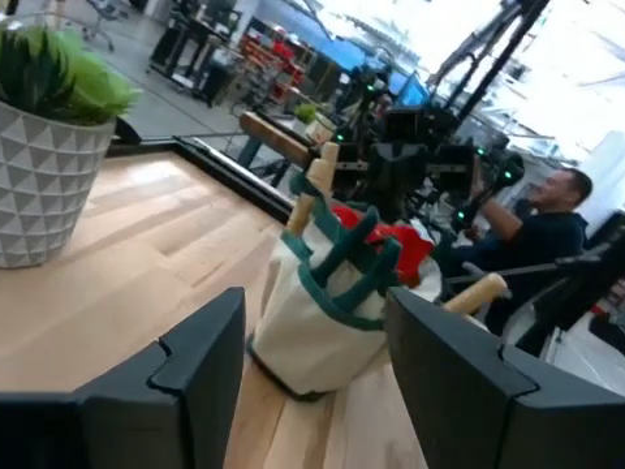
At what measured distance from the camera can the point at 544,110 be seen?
466.6 centimetres

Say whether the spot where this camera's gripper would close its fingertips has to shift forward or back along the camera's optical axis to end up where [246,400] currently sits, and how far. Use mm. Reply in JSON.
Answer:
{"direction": "forward", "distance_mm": 223}

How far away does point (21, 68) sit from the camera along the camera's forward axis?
0.831 feet

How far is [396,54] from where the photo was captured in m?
4.65

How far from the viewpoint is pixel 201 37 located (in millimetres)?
4859

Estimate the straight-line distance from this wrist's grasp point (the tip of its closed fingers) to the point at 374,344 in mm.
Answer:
255

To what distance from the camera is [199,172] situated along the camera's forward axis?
2.447ft

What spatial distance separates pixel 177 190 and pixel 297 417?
392mm

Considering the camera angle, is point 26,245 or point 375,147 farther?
point 375,147

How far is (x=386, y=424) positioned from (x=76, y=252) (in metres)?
0.33

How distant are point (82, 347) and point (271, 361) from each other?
15.3cm

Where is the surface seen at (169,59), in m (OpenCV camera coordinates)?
(-1.704, -2.091, 4.900)

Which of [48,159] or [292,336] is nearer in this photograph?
[48,159]

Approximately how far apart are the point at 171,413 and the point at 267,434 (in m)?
0.29

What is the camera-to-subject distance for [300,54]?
187.61 inches

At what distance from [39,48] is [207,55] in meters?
5.13

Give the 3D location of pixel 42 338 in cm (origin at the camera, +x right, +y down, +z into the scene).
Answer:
(-18.4, 7.0, 27.0)

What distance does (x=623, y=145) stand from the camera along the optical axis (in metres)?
4.43

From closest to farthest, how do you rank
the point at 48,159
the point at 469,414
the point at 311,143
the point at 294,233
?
the point at 469,414 → the point at 48,159 → the point at 294,233 → the point at 311,143

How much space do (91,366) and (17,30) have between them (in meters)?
0.23

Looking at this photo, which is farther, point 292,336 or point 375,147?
point 375,147

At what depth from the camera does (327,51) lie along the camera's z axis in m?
4.76

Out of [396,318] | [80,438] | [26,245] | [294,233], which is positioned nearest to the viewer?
[80,438]

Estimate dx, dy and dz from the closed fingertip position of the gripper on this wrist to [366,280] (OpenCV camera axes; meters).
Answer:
(0.039, 0.015, 0.210)

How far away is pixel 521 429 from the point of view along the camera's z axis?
0.188ft

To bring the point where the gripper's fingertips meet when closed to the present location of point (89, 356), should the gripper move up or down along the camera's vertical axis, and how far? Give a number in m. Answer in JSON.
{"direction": "down", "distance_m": 0.065}

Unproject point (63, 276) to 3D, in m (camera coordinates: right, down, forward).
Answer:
(-0.206, 0.035, 0.330)
